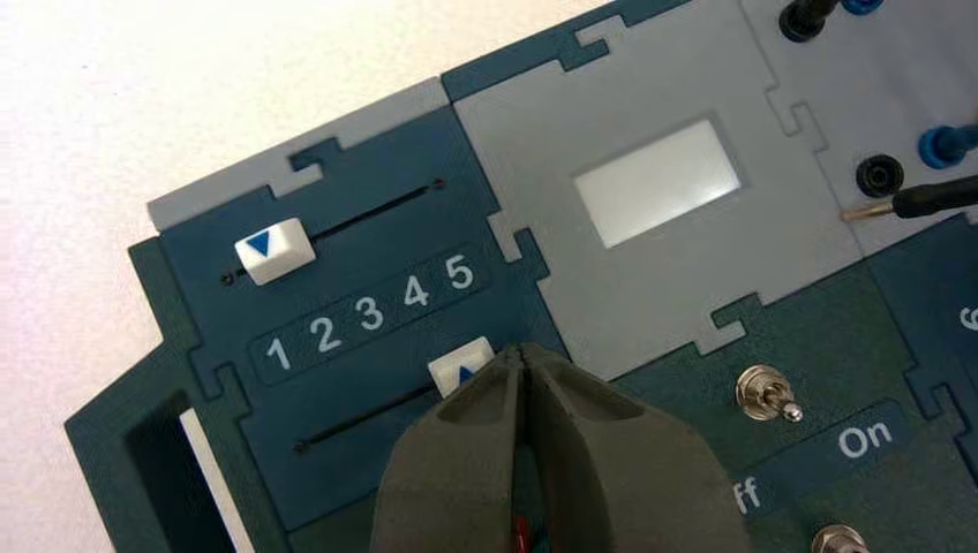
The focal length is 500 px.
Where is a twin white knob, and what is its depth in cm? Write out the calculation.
Pixel: (275, 249)
Edges: (244, 266), (307, 237)
Span in the image = √((307 − 244)² + (266 − 237)²) = 69 px
Actual span ≈ 1.9 cm
Distance from the camera = focal length × actual span ÷ span in the image = 500 × 1.9 ÷ 69 = 13.8 cm
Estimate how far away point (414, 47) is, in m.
0.245
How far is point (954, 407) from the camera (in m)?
0.155
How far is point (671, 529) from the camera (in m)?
0.069
